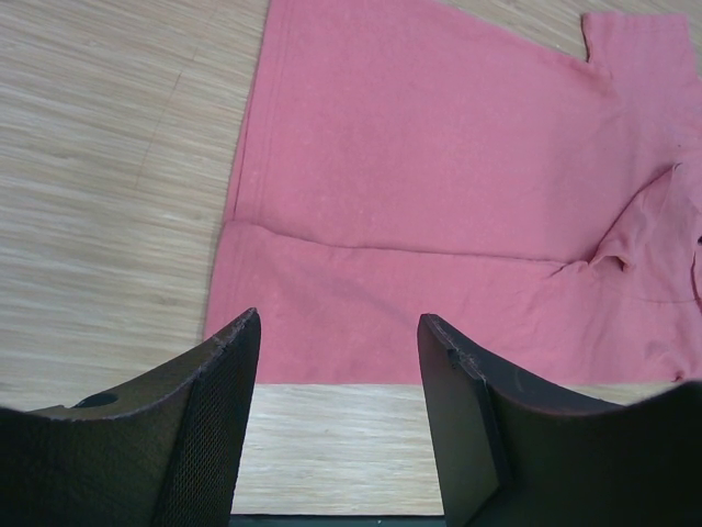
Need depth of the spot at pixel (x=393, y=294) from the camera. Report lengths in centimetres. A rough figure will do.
Roughly 39 centimetres.
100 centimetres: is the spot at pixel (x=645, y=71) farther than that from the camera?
nope
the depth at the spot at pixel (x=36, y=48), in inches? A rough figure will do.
The camera is 12 inches from the spot at pixel (x=36, y=48).
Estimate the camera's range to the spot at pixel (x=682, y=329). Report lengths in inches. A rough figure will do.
It's about 20 inches away.
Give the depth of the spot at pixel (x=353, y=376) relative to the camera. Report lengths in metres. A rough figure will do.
Maybe 0.37 metres.
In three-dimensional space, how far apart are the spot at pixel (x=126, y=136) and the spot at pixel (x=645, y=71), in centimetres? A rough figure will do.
Roughly 59 centimetres in a straight line.
